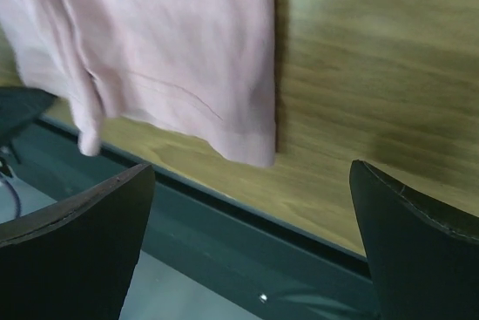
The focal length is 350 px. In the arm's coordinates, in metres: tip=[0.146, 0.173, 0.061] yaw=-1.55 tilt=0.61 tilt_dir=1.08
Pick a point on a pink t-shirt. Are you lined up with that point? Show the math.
Pink t-shirt: at (136, 17)
Spot straight below the gripper: (288, 130)
Gap right in the picture ≈ -0.091 m
Gap up in the picture ≈ 0.045 m
Picture right, in the arm's axes = (cos(yaw), sin(yaw)) = (cos(-1.55), sin(-1.55)) = (0.021, -1.000)
Picture up, in the arm's axes = (-sin(yaw), cos(yaw)) = (1.000, 0.021)
Move = gap right × picture right + gap up × picture up = -0.091 × (0.021, -1.000) + 0.045 × (1.000, 0.021) = (0.043, 0.092) m
Target = tip + move = (0.146, 0.173) + (0.043, 0.092) = (0.189, 0.265) m
Distance to move = √(0.043² + 0.092²) = 0.102 m
Lined up (within 0.02 m)? 0.102 ≥ 0.02, so no
